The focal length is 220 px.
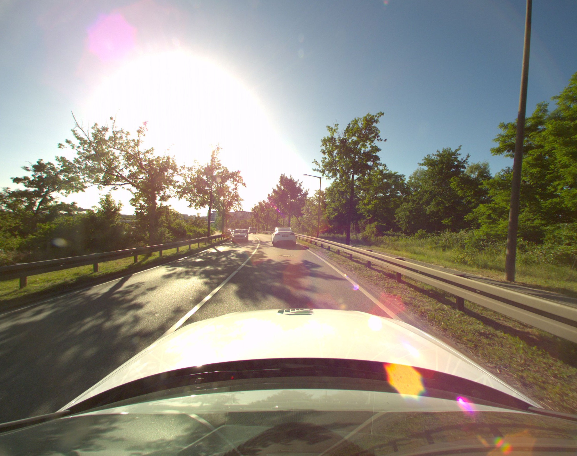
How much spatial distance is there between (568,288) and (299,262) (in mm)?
7801

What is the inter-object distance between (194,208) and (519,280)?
23628mm

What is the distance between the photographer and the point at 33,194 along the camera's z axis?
14.0 meters

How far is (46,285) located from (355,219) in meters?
36.7

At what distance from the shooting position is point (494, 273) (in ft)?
24.4

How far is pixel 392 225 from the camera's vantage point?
126 feet

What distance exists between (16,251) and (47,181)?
10.1 meters

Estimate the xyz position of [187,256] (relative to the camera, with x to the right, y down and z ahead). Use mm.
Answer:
(-5928, 1656, 12217)

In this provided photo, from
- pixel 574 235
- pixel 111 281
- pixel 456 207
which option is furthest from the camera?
pixel 456 207

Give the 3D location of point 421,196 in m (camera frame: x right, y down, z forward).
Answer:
(14.22, -3.33, 23.79)

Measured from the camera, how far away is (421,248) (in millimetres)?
15089

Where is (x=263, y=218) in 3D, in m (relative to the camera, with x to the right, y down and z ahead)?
(-8.12, -2.09, 59.32)

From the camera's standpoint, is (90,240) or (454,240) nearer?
(90,240)

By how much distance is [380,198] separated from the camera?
33436mm

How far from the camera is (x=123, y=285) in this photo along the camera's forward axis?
5.96 m

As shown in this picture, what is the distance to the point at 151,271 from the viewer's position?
7.97 meters

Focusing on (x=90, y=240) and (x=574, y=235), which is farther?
(x=90, y=240)

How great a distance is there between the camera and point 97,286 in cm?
586

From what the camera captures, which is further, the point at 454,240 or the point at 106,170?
the point at 454,240

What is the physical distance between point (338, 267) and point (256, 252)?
6978 millimetres

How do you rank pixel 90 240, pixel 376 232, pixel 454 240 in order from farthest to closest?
pixel 376 232 > pixel 454 240 > pixel 90 240

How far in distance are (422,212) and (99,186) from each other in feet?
88.9

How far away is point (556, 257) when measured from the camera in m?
8.65
